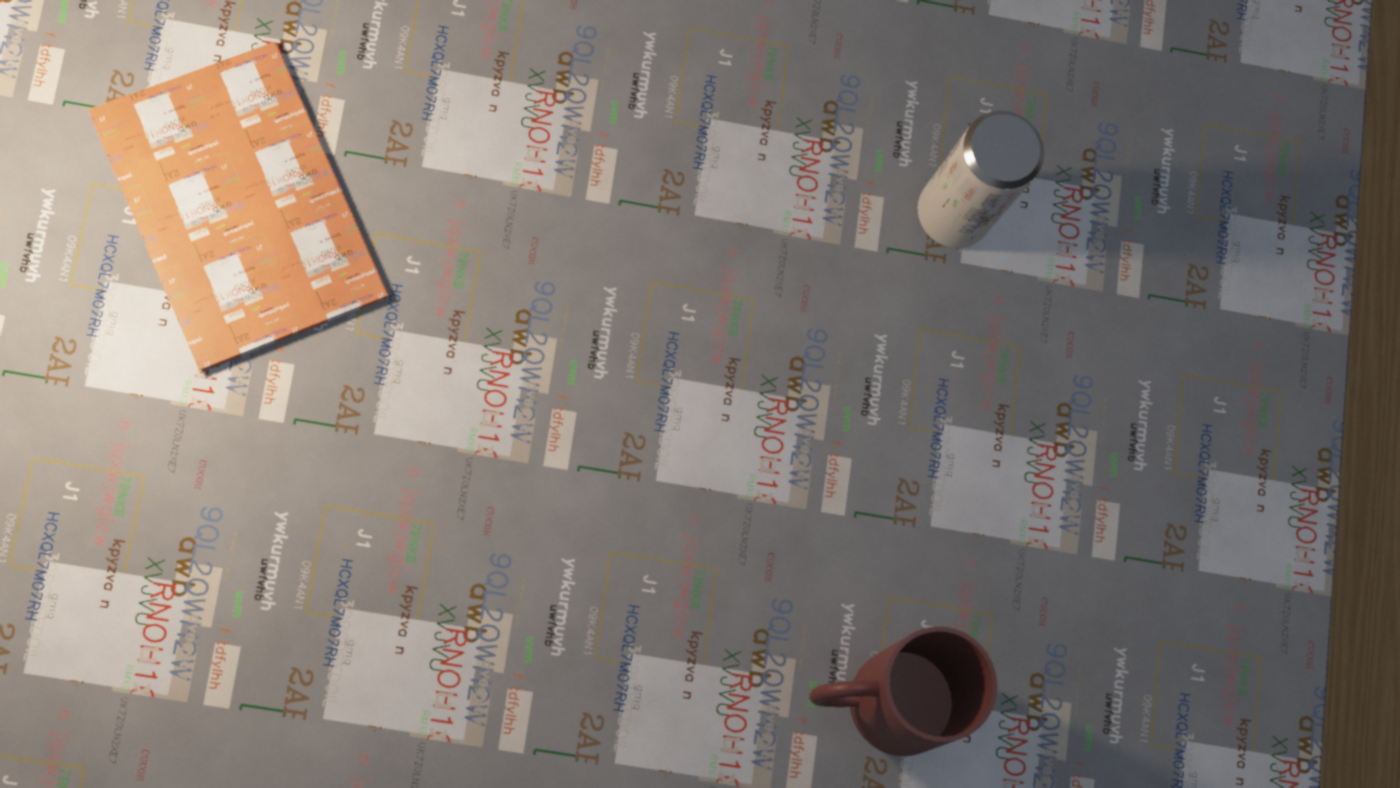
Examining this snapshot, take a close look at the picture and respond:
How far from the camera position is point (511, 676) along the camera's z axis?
1466 mm

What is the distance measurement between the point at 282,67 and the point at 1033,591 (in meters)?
0.612

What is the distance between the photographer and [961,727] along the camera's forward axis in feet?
4.712

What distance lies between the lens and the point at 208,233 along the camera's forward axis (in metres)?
1.497

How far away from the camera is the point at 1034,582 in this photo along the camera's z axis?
1.530 metres

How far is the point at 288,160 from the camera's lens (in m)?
1.516

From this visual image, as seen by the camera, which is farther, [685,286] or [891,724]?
[685,286]

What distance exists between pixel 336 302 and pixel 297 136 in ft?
0.385

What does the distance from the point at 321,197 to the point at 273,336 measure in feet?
0.328

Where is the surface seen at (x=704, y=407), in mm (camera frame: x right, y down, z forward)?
(3, 9, 1526)

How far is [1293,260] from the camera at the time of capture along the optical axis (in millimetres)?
1612

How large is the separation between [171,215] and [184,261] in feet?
0.107

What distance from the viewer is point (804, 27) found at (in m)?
1.602

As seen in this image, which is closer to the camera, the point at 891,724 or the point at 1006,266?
the point at 891,724

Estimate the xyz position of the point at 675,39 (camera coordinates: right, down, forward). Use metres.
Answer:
(-0.017, -0.245, 1.586)

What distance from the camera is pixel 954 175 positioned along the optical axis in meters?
1.482

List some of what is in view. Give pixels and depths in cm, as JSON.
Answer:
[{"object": "can", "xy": [980, 179], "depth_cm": 145.2}]
